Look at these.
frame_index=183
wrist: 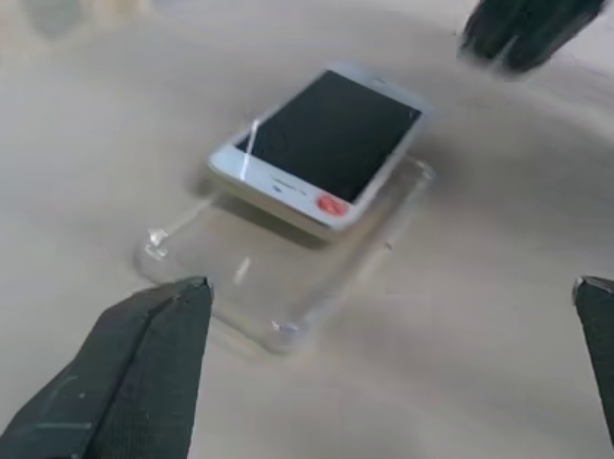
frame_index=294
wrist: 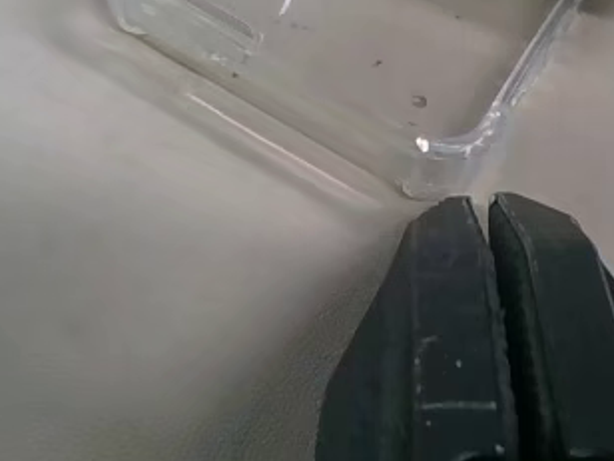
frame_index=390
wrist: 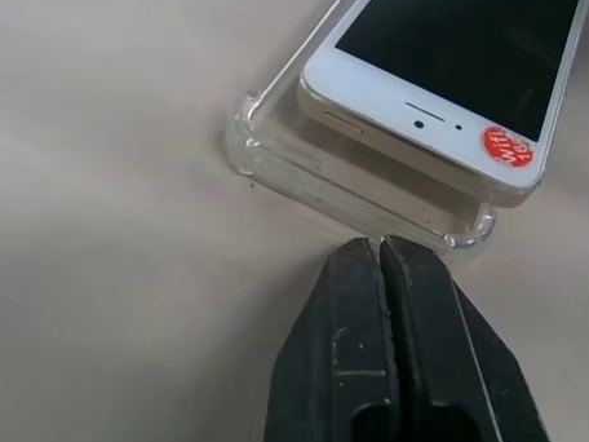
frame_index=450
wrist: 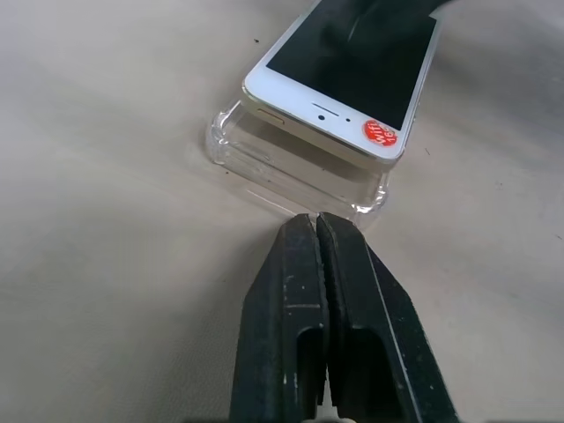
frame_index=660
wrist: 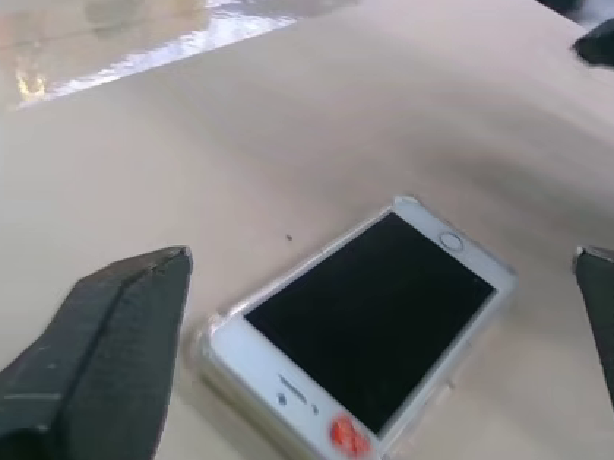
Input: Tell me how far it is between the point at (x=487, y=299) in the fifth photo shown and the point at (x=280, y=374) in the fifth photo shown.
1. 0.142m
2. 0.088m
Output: 2
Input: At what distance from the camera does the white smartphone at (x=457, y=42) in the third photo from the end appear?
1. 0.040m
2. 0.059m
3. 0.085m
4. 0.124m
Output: 4
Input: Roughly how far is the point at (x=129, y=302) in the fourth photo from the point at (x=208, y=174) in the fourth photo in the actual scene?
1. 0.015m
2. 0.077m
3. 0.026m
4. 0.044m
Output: 4
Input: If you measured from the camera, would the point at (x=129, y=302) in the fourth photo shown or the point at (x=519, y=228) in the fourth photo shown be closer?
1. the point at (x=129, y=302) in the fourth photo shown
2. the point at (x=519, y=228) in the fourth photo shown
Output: 1
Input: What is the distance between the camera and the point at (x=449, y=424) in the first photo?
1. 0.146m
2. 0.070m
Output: 1
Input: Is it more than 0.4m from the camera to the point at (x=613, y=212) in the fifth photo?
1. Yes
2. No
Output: 2
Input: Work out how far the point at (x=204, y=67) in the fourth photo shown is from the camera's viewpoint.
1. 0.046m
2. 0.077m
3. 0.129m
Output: 3
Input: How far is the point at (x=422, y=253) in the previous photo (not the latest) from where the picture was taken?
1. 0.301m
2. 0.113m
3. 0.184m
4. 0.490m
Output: 2
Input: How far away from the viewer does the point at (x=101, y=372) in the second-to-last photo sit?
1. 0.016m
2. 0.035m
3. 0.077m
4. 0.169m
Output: 3
